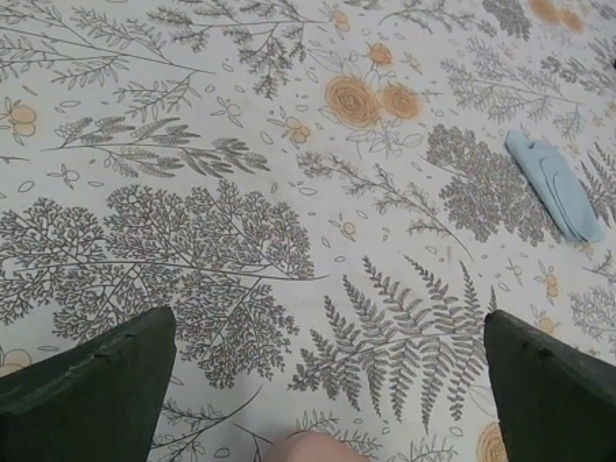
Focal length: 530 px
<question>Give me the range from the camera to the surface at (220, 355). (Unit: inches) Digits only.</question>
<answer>9.9</answer>
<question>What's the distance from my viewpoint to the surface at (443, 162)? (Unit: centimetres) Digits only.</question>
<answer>36.7</answer>
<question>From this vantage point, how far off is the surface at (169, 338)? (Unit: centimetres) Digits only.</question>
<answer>14.7</answer>
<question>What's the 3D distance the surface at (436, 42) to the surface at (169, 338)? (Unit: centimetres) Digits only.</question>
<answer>35.1</answer>
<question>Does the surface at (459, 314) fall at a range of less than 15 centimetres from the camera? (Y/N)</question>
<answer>N</answer>
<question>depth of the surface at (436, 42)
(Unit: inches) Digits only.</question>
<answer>16.4</answer>
